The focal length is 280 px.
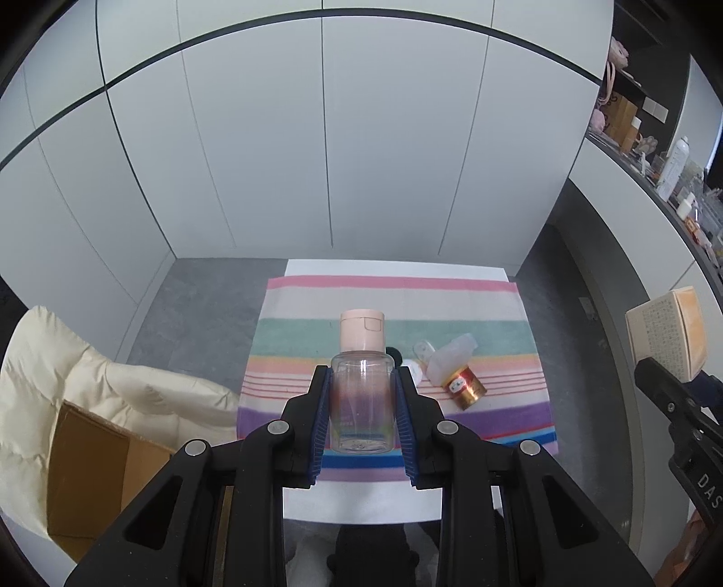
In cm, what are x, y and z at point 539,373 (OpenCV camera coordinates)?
(37.5, 14.2, 47.9)

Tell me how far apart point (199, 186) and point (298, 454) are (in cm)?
118.9

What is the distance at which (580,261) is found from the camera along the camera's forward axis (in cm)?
129.5

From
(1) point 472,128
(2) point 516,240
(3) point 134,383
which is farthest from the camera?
(2) point 516,240

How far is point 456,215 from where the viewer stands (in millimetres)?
994

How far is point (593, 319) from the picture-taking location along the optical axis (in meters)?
1.09

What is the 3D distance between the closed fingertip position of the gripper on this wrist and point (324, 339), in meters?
0.40

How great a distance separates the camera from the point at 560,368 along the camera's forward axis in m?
0.95

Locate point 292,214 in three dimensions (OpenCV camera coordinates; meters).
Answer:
(-0.269, -0.364, 1.047)

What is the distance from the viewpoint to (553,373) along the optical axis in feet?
3.08

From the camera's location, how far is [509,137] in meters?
0.69

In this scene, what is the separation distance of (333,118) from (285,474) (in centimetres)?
90.7

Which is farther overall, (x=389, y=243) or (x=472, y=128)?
(x=389, y=243)

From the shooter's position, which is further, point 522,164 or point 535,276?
point 535,276

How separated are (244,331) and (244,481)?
3.523ft

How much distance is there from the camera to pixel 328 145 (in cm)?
80.2

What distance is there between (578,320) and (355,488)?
1.35 meters

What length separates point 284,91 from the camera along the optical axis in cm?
63.8

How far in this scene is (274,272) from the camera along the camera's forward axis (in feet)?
3.98

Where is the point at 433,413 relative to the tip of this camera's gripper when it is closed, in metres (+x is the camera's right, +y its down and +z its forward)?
(0.025, 0.001, -0.044)

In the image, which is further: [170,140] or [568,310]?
[568,310]

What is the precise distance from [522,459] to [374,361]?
7.2 centimetres

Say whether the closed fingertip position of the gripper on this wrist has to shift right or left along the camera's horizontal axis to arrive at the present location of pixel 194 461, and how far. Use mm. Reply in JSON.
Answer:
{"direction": "left", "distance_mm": 44}

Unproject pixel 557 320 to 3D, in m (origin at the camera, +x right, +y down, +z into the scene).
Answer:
(0.955, 0.074, 1.091)

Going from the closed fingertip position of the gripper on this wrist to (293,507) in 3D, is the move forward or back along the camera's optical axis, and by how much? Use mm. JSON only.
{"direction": "forward", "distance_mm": 213}

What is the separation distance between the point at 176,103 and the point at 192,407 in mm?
973

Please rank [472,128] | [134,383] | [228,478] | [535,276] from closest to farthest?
[228,478], [134,383], [472,128], [535,276]
